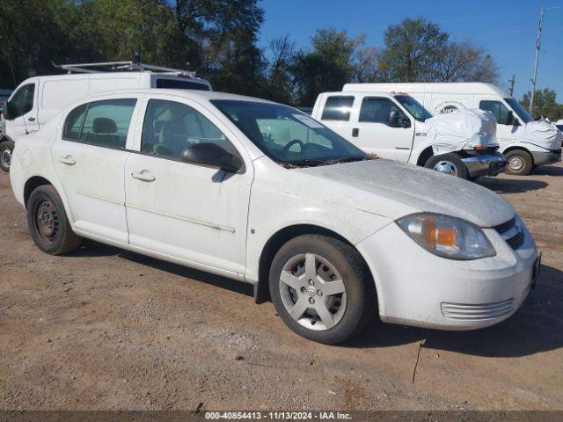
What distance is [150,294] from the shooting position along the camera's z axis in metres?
4.34

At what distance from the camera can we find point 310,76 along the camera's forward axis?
3816 cm

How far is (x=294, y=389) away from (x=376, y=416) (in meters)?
0.48

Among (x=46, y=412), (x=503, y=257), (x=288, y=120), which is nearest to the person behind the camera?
(x=46, y=412)

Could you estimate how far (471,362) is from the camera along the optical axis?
132 inches

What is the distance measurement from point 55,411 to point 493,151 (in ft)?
31.6

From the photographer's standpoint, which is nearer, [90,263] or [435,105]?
[90,263]

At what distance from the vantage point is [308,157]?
4137 mm

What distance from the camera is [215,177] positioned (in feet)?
12.8

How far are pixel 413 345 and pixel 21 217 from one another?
5642 millimetres

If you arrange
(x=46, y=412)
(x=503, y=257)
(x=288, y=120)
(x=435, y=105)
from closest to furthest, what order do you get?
1. (x=46, y=412)
2. (x=503, y=257)
3. (x=288, y=120)
4. (x=435, y=105)

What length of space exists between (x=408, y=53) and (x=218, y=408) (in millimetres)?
43943

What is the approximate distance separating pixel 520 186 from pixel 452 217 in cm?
946

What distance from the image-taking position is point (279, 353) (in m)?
3.41

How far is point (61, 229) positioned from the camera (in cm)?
505

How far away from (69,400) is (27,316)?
128cm

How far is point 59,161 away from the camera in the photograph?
16.2 ft

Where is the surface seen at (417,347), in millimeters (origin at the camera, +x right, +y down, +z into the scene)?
(909, 915, 3551)

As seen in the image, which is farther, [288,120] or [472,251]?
[288,120]

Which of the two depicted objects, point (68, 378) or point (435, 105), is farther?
point (435, 105)

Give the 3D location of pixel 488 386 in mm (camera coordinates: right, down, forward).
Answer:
(1205, 1021, 3088)

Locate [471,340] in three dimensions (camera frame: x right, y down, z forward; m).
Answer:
(1.30, 0.89, 3.65)

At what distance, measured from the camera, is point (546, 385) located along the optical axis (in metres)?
3.11
